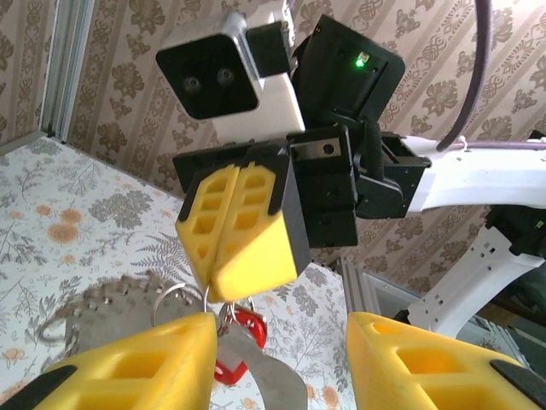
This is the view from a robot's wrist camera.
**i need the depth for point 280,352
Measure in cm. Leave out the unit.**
53.1

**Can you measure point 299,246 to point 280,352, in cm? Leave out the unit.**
43.3

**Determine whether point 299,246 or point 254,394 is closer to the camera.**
point 299,246

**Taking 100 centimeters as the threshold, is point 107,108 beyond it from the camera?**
no

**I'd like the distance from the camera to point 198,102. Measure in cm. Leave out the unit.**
16.8

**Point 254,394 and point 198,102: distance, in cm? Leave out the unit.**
42.4

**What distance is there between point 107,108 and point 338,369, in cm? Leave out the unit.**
68.5

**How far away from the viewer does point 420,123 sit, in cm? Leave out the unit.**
67.4

